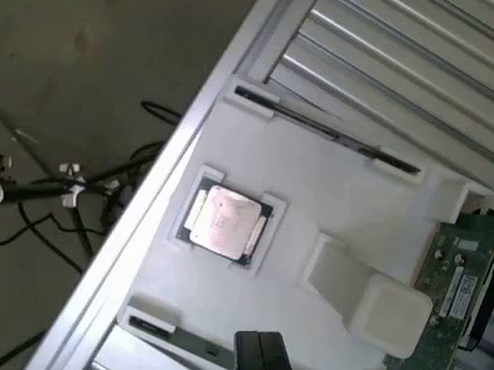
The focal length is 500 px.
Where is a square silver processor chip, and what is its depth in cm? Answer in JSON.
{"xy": [224, 223], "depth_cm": 33.3}
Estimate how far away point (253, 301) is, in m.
0.343
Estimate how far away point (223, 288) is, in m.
0.344
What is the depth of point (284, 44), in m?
0.361
